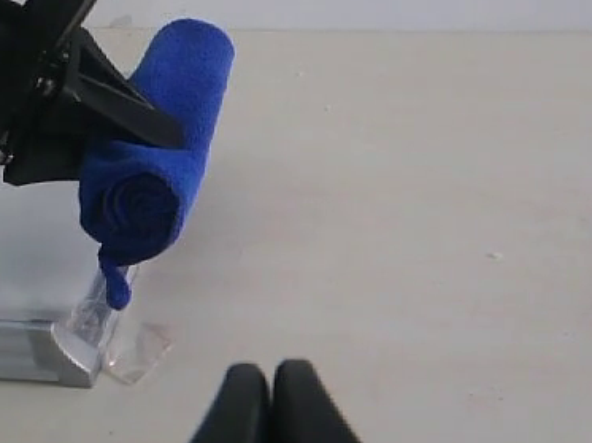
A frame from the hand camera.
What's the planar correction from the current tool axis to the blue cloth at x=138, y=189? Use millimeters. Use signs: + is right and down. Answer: -54, 35
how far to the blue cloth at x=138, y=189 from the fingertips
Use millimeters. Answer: 221
